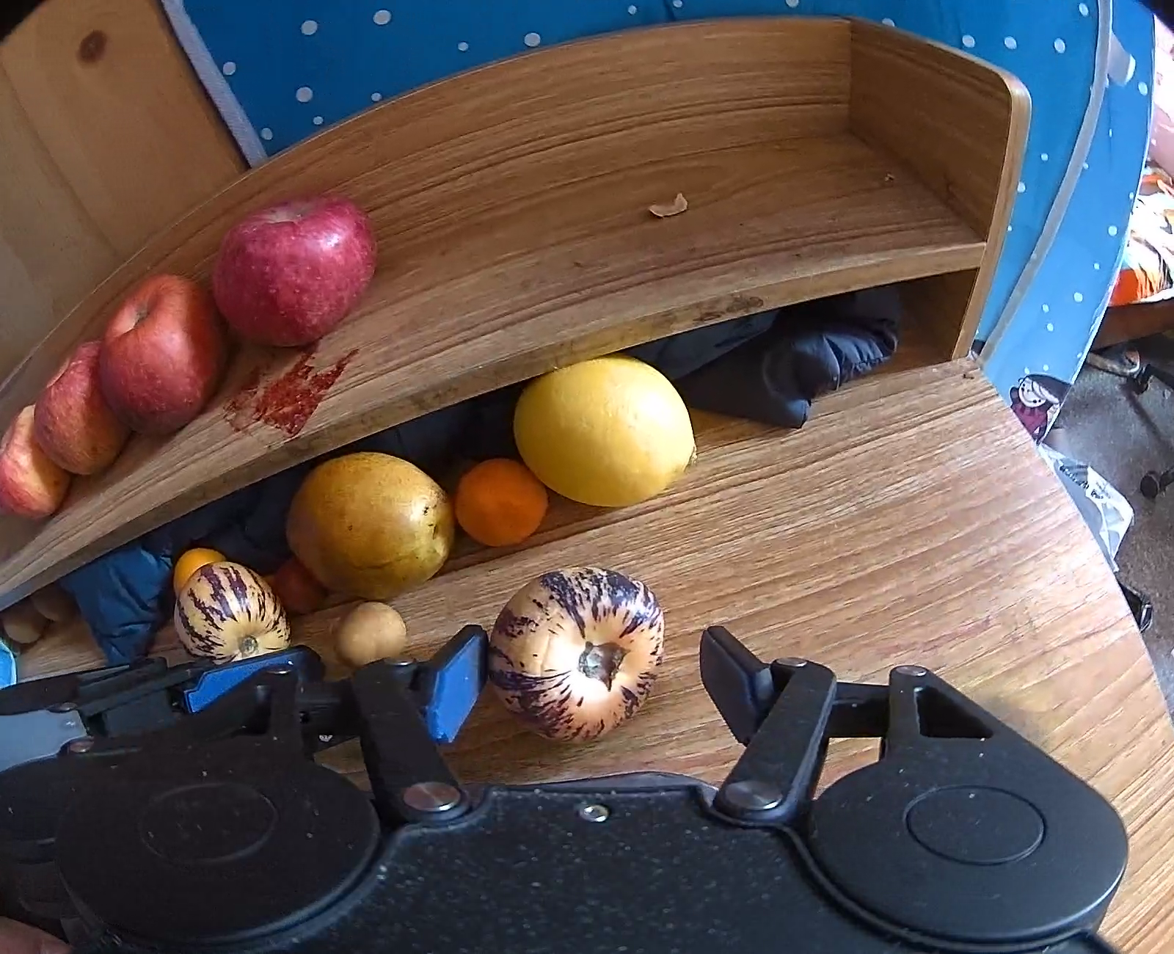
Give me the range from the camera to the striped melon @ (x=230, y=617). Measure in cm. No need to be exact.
17 centimeters
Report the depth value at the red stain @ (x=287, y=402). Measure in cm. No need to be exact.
19 centimeters
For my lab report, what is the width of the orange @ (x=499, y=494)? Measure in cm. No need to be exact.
3 centimeters
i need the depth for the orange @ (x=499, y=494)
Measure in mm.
192 millimeters
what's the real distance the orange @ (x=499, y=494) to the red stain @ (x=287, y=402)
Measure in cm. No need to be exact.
9 centimeters
